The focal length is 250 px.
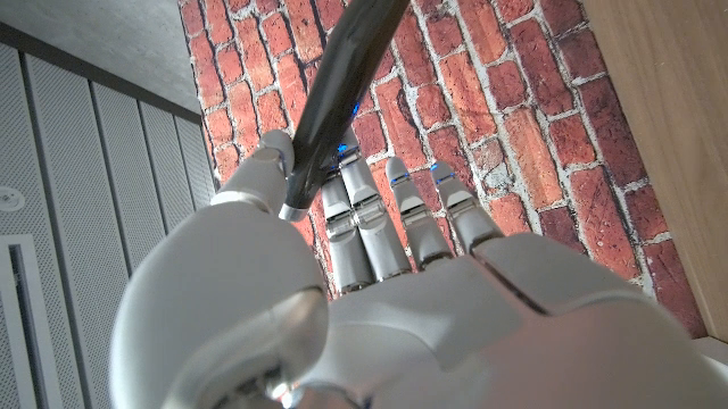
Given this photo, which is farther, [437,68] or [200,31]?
[200,31]

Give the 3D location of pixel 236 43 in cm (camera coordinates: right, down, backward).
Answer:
(-30.0, -37.8, -62.2)

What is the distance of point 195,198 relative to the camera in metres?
1.47

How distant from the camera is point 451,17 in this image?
52.5 cm

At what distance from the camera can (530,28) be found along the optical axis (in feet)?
1.60

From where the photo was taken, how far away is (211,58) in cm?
63.8

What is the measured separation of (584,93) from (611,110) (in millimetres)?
53

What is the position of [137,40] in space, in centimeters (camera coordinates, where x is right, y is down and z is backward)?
(-96.2, -68.4, -110.1)

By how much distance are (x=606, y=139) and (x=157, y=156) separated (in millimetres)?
1727

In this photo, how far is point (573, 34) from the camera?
18.55 inches

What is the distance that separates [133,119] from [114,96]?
109mm

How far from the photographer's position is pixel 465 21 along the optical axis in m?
0.52

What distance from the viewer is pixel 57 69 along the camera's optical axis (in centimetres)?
100.3

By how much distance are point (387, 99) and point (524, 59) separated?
0.27m

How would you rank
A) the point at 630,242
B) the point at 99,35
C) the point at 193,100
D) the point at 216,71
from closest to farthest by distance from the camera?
the point at 630,242 < the point at 216,71 < the point at 99,35 < the point at 193,100

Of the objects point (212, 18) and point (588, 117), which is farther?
point (212, 18)

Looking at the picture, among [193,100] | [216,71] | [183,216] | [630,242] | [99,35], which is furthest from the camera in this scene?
[193,100]

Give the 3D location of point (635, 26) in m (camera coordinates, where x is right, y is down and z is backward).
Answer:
(0.423, -0.259, -0.386)

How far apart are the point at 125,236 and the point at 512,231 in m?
1.39

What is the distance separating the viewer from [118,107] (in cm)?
119.3

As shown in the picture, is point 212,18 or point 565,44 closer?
point 565,44

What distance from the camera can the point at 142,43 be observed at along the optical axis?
1125 millimetres

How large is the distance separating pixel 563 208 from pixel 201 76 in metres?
0.85
